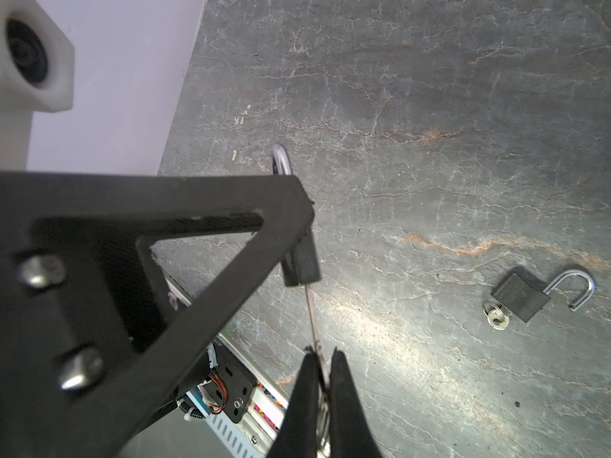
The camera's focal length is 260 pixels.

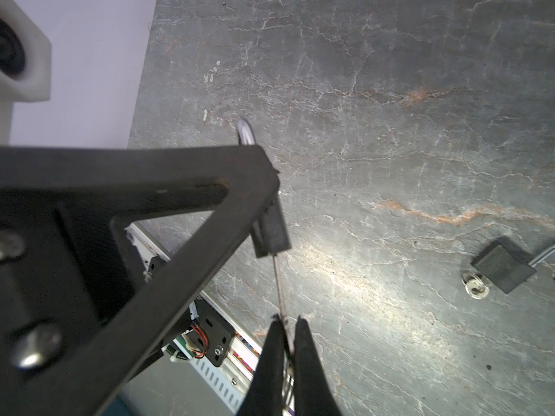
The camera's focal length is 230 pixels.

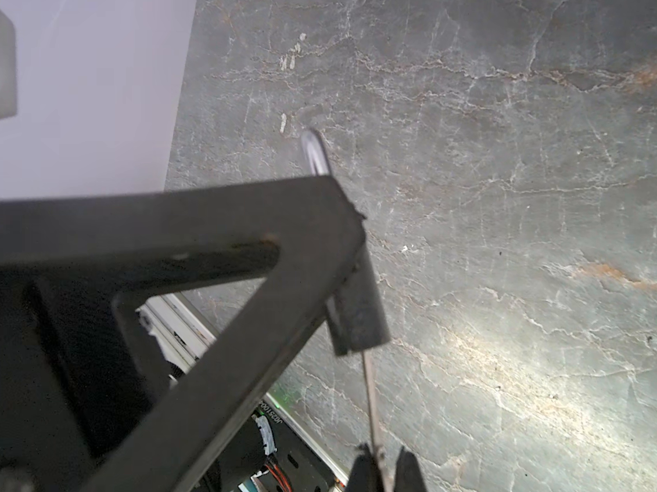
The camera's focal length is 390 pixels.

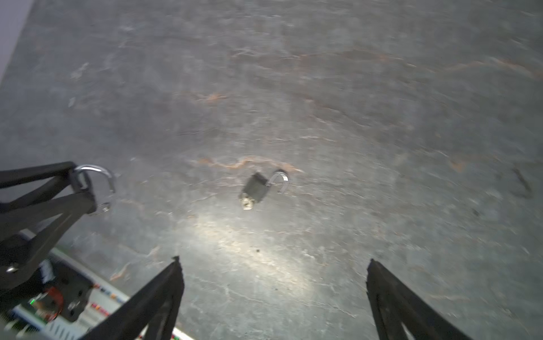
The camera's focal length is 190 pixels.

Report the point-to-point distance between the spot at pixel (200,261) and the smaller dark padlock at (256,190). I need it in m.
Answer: roughly 0.145 meters
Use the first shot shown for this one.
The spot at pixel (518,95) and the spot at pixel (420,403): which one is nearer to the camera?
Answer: the spot at pixel (518,95)
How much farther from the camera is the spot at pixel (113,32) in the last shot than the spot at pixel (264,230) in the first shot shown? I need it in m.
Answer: 0.268 meters
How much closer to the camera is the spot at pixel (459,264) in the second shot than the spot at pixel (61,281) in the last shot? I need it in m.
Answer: 0.116 meters
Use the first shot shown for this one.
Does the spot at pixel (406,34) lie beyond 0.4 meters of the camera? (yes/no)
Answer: no
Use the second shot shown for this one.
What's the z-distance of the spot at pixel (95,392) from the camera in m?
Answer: roughly 0.049 meters
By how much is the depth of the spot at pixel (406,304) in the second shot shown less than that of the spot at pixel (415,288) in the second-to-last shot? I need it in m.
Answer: 0.047 meters
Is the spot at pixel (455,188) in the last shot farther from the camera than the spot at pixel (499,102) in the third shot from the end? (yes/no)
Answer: yes
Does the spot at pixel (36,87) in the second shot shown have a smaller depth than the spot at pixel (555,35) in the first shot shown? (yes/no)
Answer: yes
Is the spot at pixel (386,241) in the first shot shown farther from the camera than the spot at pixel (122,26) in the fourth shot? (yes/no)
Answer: no
